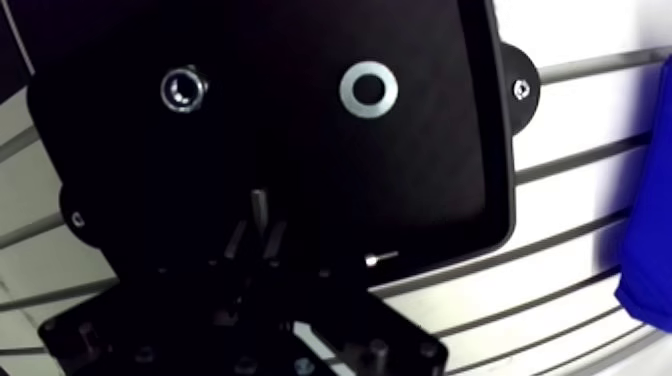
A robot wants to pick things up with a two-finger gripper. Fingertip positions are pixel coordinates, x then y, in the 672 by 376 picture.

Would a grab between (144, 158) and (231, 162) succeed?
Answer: No

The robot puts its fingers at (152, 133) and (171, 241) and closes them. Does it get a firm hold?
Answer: No

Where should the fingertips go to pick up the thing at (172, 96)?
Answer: [[143, 91], [236, 82]]

